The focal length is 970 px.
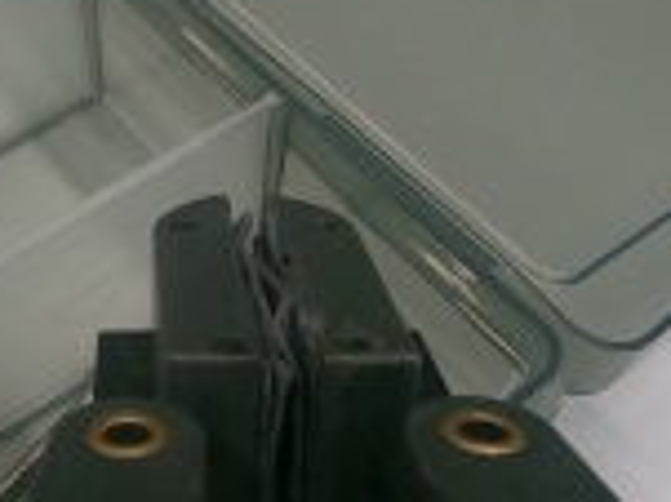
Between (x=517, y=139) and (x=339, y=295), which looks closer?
(x=339, y=295)

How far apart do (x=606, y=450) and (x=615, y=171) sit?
53 millimetres

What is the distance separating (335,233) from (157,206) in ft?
0.113

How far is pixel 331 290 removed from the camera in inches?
3.43

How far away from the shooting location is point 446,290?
10.5 centimetres

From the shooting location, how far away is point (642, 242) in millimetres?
173

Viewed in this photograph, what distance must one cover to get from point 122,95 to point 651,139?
96 millimetres

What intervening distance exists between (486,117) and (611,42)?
0.034m

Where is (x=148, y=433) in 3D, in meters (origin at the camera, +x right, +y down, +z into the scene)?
(-0.014, 0.014, 0.071)

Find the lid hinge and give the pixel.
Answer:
(406, 273)

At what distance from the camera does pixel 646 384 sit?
0.158 m

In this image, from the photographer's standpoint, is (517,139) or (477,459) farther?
(517,139)

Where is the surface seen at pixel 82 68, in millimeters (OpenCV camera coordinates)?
(-45, -33, 167)

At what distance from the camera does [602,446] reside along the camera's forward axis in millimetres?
152

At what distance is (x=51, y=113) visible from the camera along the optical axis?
16.9 centimetres

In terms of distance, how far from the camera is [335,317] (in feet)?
0.271

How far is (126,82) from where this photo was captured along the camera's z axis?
0.554 feet

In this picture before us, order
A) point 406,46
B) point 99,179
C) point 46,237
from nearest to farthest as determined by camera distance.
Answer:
point 46,237, point 99,179, point 406,46
